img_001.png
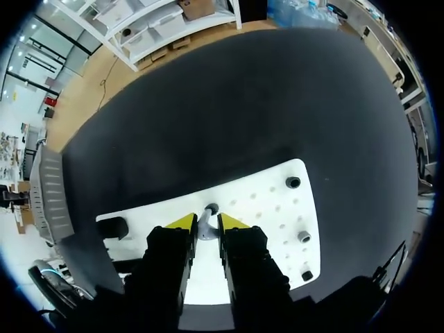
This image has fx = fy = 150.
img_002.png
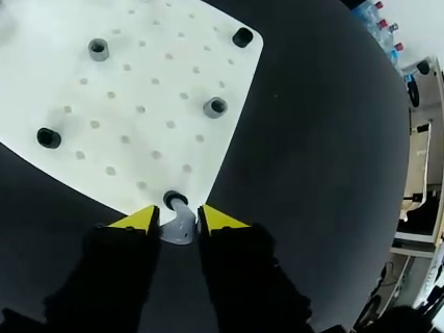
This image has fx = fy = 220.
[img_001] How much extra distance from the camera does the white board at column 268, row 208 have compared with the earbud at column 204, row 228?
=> Approx. 0.032 m
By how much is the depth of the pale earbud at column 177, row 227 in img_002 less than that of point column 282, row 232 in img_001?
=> 0.024 m
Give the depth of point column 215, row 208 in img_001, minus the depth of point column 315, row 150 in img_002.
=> -0.047 m
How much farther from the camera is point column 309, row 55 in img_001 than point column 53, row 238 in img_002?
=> 0.031 m
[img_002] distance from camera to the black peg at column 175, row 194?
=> Approx. 0.118 m
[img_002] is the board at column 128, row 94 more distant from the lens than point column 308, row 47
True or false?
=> False
